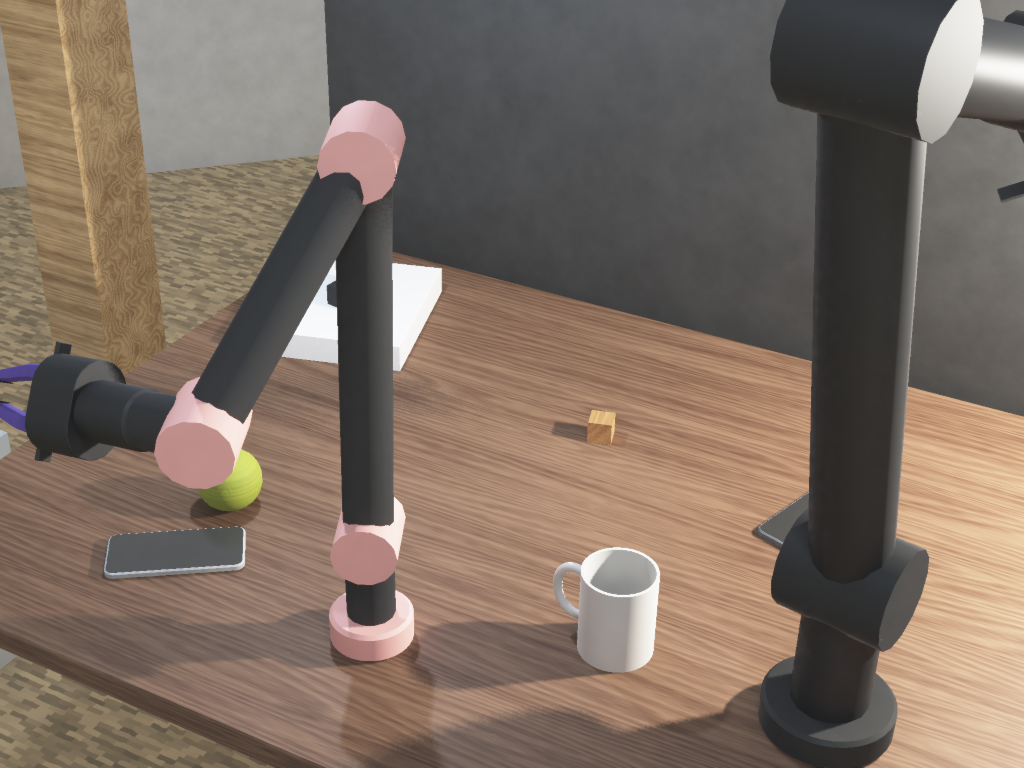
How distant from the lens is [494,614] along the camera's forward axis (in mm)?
1607

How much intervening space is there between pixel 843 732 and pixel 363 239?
64.4 centimetres

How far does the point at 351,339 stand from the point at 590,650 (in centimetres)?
42.2

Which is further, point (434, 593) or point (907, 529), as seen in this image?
point (907, 529)

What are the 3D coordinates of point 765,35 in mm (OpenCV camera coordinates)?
(325, -446, 1923)

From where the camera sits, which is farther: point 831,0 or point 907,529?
point 907,529

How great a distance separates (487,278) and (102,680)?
958 millimetres

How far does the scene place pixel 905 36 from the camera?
967 millimetres

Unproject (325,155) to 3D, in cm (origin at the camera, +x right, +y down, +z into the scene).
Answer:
(-15.6, -19.1, 125.6)

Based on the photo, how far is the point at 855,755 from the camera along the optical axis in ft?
4.63

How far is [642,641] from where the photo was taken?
4.993 feet

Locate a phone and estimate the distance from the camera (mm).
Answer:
[175, 552], 1676 mm

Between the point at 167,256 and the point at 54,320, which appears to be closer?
the point at 54,320

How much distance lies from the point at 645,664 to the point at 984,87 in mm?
707

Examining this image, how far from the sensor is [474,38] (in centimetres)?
213.0

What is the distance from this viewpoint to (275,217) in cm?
461.7

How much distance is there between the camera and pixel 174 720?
4.907ft

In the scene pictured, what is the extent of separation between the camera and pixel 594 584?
1.56 metres
